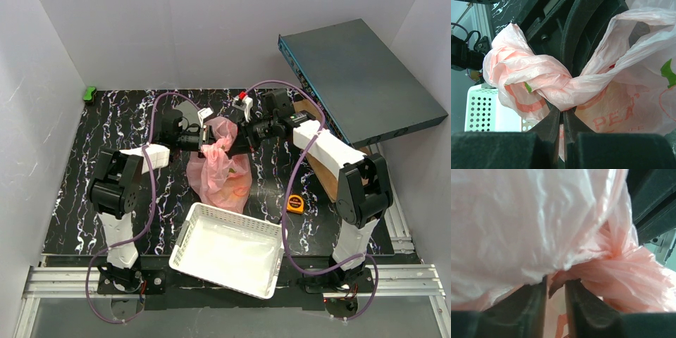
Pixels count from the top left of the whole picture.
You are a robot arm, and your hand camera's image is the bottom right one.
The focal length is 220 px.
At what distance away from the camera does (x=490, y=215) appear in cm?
10.9

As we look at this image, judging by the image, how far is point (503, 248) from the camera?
112mm

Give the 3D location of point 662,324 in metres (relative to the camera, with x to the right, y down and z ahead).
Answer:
(0.015, 0.011, 0.034)

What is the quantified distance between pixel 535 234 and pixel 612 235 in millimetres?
43

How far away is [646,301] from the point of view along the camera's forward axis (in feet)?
0.374

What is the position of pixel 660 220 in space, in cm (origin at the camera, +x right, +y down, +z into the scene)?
(5.1, -1.8, 11.7)

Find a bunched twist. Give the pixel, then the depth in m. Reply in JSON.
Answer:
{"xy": [616, 252], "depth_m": 0.123}

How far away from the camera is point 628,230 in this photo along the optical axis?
119mm

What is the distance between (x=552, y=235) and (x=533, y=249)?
0.039ft

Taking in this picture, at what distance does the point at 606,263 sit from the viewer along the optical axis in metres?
0.122

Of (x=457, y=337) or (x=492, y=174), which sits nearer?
(x=457, y=337)

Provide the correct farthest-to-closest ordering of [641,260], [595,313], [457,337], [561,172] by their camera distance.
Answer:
[641,260] → [561,172] → [595,313] → [457,337]

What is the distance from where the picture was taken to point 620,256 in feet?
0.403

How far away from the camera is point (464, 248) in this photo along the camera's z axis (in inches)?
4.57

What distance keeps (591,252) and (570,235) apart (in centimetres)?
1.9

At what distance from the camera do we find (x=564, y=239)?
0.356 ft

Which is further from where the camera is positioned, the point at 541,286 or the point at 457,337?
the point at 541,286
